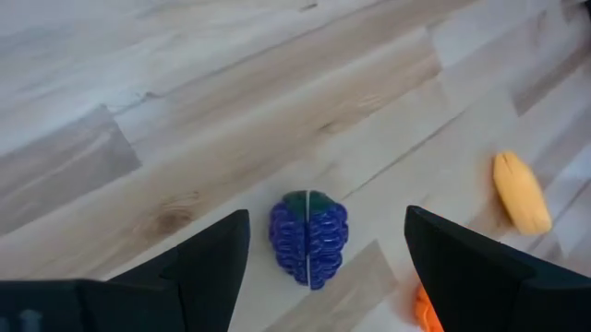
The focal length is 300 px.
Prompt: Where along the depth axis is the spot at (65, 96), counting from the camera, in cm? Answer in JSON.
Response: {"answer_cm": 15.9}

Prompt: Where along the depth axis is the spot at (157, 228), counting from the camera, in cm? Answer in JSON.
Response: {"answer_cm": 17.5}

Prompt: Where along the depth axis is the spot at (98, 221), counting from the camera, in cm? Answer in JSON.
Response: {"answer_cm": 16.3}

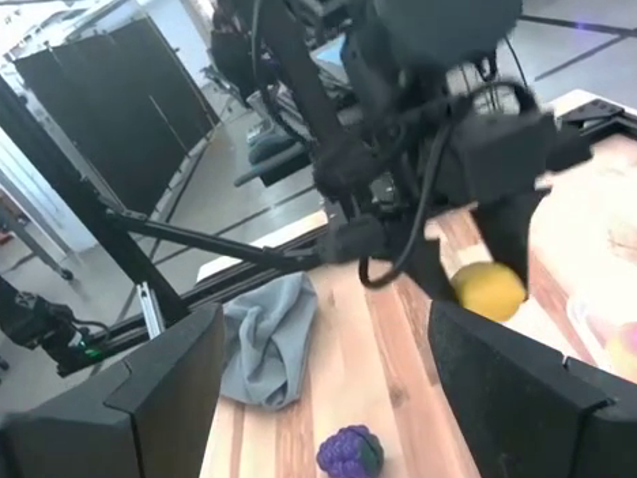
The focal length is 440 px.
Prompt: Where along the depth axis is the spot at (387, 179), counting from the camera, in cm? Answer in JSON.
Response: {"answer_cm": 29.9}

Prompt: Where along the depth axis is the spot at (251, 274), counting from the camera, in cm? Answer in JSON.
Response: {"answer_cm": 76.5}

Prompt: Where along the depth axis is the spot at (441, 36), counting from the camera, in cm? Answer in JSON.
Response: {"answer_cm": 21.1}

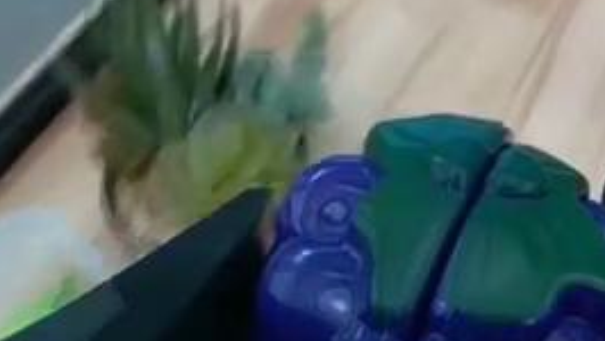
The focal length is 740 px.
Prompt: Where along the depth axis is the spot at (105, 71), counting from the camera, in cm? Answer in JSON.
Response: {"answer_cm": 35.1}

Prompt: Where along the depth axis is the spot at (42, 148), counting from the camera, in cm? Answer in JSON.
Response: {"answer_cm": 45.7}

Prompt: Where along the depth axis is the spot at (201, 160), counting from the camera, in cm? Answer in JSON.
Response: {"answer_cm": 34.3}

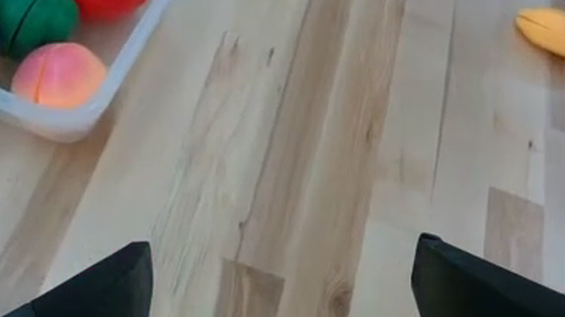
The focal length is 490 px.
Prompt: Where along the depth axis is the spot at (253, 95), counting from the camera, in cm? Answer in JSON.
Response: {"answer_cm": 34.4}

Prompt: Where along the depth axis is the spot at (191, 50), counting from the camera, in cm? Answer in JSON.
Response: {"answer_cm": 34.4}

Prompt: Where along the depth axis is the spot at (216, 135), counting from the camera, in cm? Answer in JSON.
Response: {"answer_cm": 32.3}

